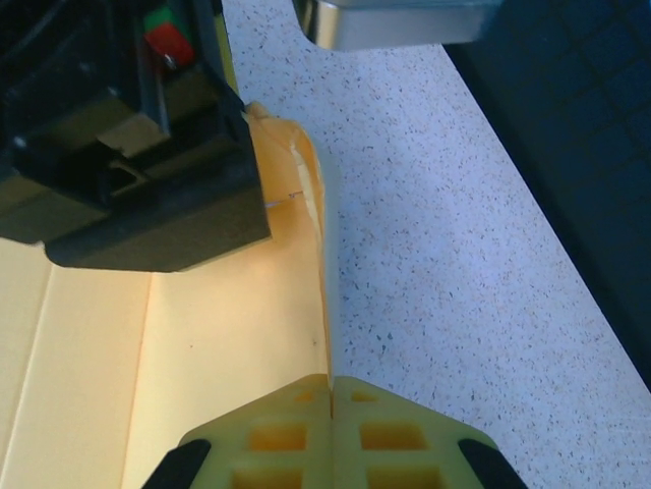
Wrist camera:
Q: What's the distance from my viewpoint to pixel (247, 214)? Report lengths in centimetres. A rough figure will do.
A: roughly 10 centimeters
Q: the depth at pixel (107, 434)? Report lengths in centimetres. A rough figure will do.
A: roughly 15 centimeters
Q: For this image, determine the depth of pixel (460, 221). Report lengths in centimetres. A rough figure will do.
A: roughly 33 centimeters
Q: Is pixel (371, 425) in excess of 10 centimeters from the lens? Write 1 for yes and 0 for no.
A: 0
Q: Given pixel (27, 334) and pixel (554, 458), return the one closer to the camera.
A: pixel (27, 334)
Q: does pixel (564, 411) sit further than 60 centimeters away from the lens
Write 1 for yes and 0 for no.
A: 0
